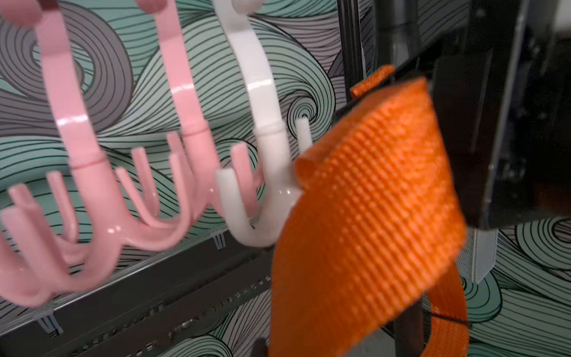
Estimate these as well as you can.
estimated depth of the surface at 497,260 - 54.1 cm
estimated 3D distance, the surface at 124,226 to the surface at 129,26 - 44.3 cm
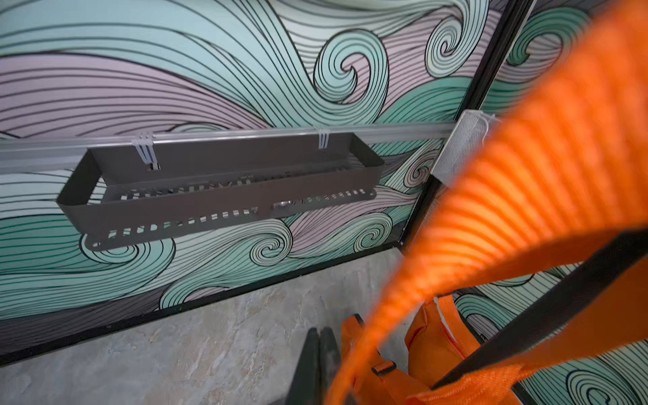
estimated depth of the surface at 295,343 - 52.0 cm
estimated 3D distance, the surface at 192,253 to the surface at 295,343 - 30.4 cm
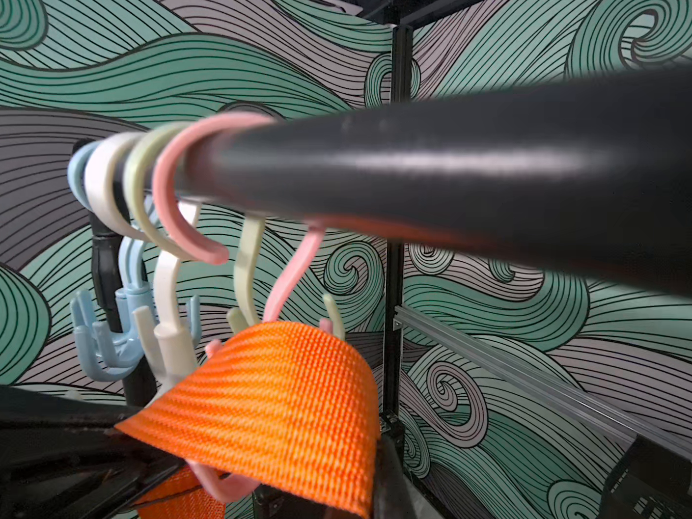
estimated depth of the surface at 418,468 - 81.1 cm
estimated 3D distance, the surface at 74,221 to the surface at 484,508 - 85.1 cm
